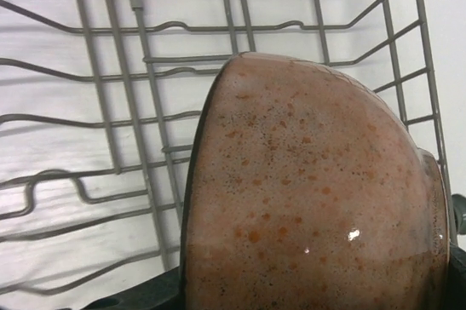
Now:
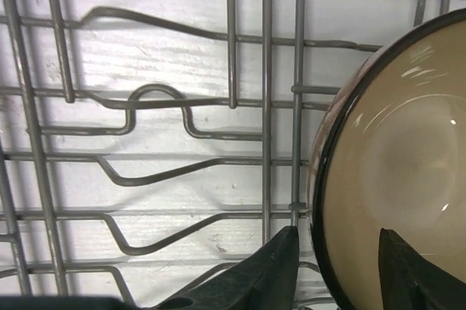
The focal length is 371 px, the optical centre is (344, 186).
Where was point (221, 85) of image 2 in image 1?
[105, 160]
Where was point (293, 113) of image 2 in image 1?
[167, 168]
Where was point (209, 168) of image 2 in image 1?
[107, 223]
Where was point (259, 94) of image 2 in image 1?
[137, 161]
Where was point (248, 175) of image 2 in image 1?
[141, 224]
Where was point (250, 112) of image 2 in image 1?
[132, 175]
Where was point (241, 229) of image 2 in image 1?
[144, 269]
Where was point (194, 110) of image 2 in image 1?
[86, 183]
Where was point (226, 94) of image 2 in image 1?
[111, 166]
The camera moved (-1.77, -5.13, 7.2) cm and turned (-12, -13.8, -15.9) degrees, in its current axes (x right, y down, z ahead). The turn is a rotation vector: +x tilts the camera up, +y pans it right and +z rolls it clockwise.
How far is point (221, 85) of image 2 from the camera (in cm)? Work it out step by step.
Match in image 1: (105, 160)
Lens distortion: small
Without the rotation = (105, 160) rotated by (12, 13.8, 15.9) degrees = (232, 38)
Shift in y = 38 − 85 = -47 px
Pixels from centre = 38 − 186 = -148 px
Depth = (focal length × move down − pixels from centre × move ahead) / shift = (371 × (-5.13) − (-148) × 7.2) / (-47) = (-1903.23 − (-1065.6)) / (-47) = -837.63 / (-47) = 17.8 cm
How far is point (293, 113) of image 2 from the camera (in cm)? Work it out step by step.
Match in image 1: (167, 168)
Lens distortion: small
Without the rotation = (167, 168) rotated by (12, 13.8, 15.9) degrees = (283, 58)
Shift in y = 58 − 113 = -55 px
Pixels from centre = 58 − 186 = -128 px
Depth = (focal length × move down − pixels from centre × move ahead) / shift = (371 × (-5.13) − (-128) × 7.2) / (-55) = (-1903.23 − (-921.6)) / (-55) = -981.63 / (-55) = 17.8 cm
